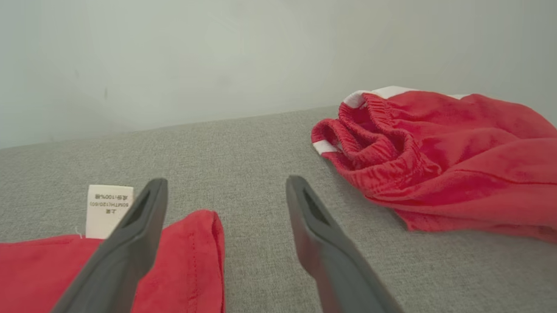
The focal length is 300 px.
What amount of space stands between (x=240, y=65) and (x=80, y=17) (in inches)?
9.18

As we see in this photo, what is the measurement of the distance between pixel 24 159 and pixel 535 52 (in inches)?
29.38

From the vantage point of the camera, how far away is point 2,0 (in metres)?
0.357

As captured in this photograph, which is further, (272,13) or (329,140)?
(272,13)

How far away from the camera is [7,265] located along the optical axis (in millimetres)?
150

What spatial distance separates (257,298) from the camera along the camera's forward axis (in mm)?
148

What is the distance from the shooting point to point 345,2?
454mm

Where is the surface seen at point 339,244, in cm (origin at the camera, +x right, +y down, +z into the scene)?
(1.6, 2.3, 8.0)

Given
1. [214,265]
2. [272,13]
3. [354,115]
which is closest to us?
[214,265]

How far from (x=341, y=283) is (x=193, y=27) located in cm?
43.9

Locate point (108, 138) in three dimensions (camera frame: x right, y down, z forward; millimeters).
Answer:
(-188, -21, 313)

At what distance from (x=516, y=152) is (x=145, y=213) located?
214 millimetres

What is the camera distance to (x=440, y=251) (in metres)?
0.178

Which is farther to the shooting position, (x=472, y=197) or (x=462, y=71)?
(x=462, y=71)

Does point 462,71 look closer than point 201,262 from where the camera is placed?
No

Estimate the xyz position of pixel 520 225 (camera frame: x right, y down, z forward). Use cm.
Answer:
(13.8, 4.0, 18.4)

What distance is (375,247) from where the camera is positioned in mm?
178

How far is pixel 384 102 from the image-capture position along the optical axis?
0.805ft

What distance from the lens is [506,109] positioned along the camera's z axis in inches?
10.44

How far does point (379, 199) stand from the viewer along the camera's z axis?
181 mm

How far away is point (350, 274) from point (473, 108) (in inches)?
9.88

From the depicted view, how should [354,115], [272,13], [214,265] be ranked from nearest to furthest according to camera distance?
1. [214,265]
2. [354,115]
3. [272,13]

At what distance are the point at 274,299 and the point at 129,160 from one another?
18.8cm
